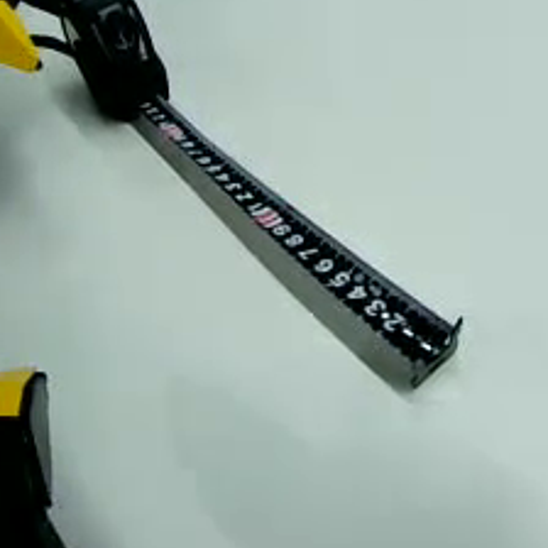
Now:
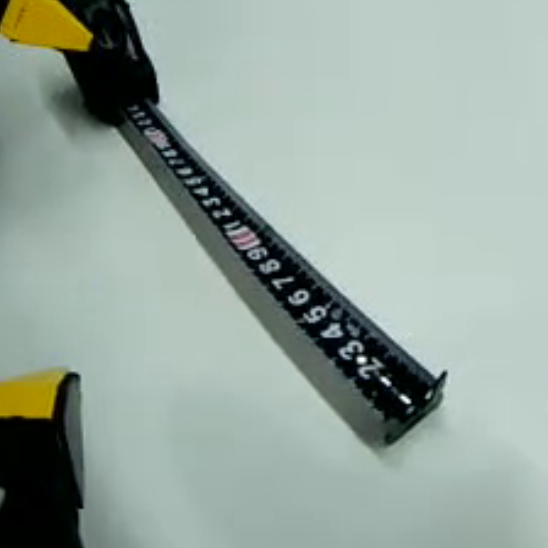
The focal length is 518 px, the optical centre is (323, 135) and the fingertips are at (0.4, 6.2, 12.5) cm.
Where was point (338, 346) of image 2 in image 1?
[363, 305]
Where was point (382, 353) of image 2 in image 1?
[403, 308]
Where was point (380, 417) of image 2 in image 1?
[406, 361]
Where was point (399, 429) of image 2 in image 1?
[424, 373]
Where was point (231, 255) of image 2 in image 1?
[257, 232]
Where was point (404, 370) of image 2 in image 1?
[425, 322]
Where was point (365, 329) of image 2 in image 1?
[386, 289]
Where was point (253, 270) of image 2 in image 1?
[279, 244]
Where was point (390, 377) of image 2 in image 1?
[411, 329]
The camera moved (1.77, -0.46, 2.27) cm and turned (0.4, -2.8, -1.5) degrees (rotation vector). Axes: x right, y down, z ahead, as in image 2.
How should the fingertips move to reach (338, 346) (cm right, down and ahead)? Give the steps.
Same point in image 1: (363, 305)
Lens distortion: large, but it mostly cancels out here
Corrected for the turn = (363, 305) rotated by (-0.4, 2.8, 1.5) degrees = (384, 311)
Parallax in x = 384 − 338 = 46 px
Pixels from centre = 384 − 323 = 61 px
Depth = (focal length × move right − pixels from centre × move ahead) / parallax = (518 × 1.77 − 61 × 2.27) / 46 = (916.86 − 138.47) / 46 = 778.39 / 46 = 16.9 cm
Right of the camera ≈ 0.5 cm
Down from the camera ≈ 7.3 cm
Offset = (right, down, depth) − fingertips = (0.5, 7.3, 16.9) − (0.4, 6.2, 12.5) = (0.1, 1.1, 4.4) cm
Would closing now pinch that exact spot? no
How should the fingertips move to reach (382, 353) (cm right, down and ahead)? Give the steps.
Same point in image 1: (403, 308)
Lens distortion: large, but it mostly cancels out here
Corrected for the turn = (403, 308) rotated by (-0.4, 2.8, 1.5) degrees = (425, 316)
Parallax in x = 425 − 382 = 43 px
Pixels from centre = 425 − 323 = 102 px
Depth = (focal length × move right − pixels from centre × move ahead) / parallax = (518 × 1.77 − 102 × 2.27) / 43 = (916.86 − 231.54) / 43 = 685.32 / 43 = 15.9 cm
Right of the camera ≈ 2.0 cm
Down from the camera ≈ 7.2 cm
Offset = (right, down, depth) − fingertips = (2.0, 7.2, 15.9) − (0.4, 6.2, 12.5) = (1.6, 1.0, 3.4) cm
Would closing now pinch that exact spot? no
